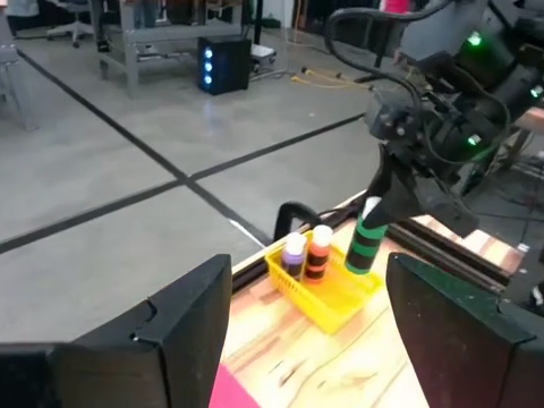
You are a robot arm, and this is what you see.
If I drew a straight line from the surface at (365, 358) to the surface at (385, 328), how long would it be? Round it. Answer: ~7 centimetres
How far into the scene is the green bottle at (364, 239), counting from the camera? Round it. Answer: ~42 centimetres
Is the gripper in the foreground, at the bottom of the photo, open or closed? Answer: The foreground gripper is open.
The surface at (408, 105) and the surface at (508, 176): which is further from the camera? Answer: The surface at (508, 176)
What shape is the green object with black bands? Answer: It is roughly cylindrical.
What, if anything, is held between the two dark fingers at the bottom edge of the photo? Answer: Nothing is held between those two fingers.
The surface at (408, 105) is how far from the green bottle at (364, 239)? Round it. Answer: ~16 centimetres
